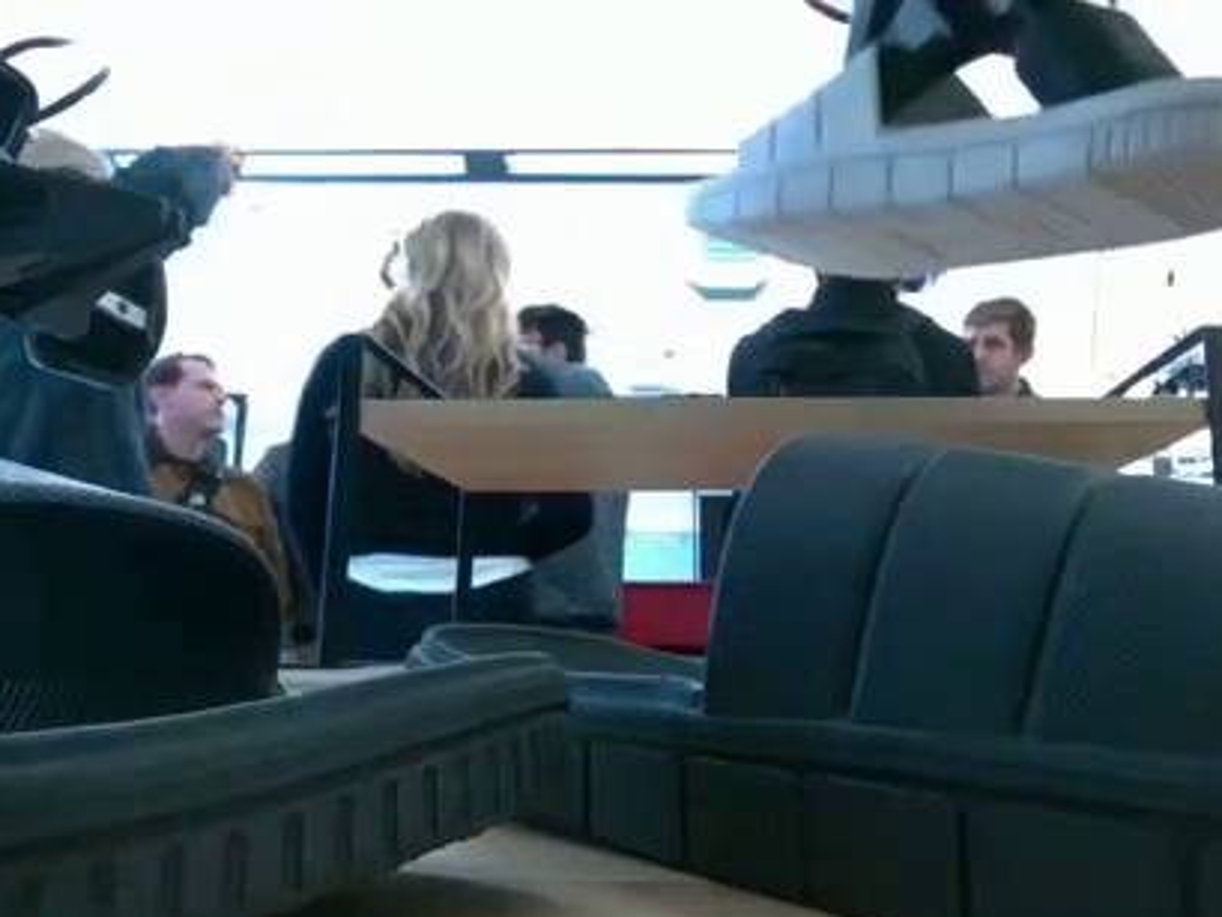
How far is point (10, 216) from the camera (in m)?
0.34
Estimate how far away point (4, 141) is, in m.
0.40
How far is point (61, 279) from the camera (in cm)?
36.3
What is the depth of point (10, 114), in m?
0.39
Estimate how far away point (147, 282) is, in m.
0.45
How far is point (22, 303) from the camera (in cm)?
36.6
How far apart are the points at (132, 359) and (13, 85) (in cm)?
11.6
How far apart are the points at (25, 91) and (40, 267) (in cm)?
10.7
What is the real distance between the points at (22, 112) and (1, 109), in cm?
1.0
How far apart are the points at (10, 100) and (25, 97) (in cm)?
0.6
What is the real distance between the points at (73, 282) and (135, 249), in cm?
2.9
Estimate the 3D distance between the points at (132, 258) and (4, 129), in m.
0.10
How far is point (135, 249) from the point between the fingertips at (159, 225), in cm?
1.3
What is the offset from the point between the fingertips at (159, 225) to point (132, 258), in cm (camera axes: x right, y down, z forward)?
-1.3, 1.0, 0.5
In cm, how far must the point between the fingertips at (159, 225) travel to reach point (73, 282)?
4.2
